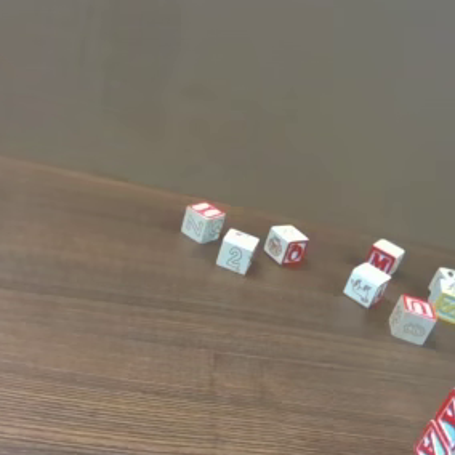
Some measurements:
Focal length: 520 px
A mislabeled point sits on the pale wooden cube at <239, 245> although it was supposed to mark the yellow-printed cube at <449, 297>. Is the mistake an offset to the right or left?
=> left
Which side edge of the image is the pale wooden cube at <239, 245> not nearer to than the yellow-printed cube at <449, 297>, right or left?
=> right
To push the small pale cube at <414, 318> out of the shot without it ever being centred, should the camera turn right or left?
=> left
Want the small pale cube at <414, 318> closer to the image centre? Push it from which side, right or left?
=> right
